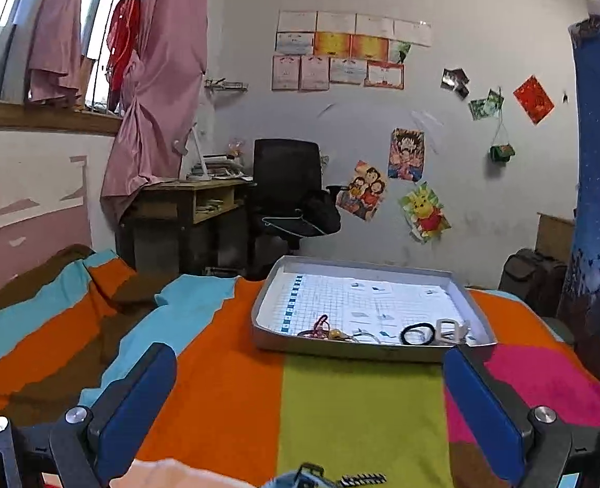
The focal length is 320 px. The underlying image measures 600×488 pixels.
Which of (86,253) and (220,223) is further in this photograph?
(220,223)

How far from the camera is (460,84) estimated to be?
1944mm

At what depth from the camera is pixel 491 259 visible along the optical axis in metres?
2.174

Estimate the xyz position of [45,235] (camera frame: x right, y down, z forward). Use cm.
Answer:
(-81.5, -3.5, 79.0)

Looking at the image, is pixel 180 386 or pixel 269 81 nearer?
pixel 180 386

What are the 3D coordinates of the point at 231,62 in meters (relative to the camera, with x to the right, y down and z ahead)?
(-0.520, -1.355, 2.093)

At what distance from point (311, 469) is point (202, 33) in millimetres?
1979

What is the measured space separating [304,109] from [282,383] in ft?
6.803

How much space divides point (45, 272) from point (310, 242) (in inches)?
70.36

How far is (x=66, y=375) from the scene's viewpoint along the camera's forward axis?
45.6cm

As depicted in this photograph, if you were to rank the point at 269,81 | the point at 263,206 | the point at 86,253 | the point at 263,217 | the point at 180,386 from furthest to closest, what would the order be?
the point at 269,81 > the point at 263,206 > the point at 263,217 > the point at 86,253 > the point at 180,386

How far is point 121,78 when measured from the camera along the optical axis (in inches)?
44.04

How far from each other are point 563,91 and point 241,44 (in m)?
2.667

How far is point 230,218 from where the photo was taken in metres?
2.316

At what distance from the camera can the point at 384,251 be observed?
2.270m

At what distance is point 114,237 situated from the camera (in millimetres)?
1201

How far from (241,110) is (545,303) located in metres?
2.225

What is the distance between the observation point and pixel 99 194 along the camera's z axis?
1.072 meters

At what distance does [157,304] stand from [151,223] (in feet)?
2.039

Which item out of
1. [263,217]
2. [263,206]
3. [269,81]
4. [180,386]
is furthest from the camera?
[269,81]

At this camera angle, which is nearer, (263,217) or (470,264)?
(263,217)

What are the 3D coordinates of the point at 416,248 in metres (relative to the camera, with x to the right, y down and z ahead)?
(0.845, 0.031, 2.238)

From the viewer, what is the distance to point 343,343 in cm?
38.1
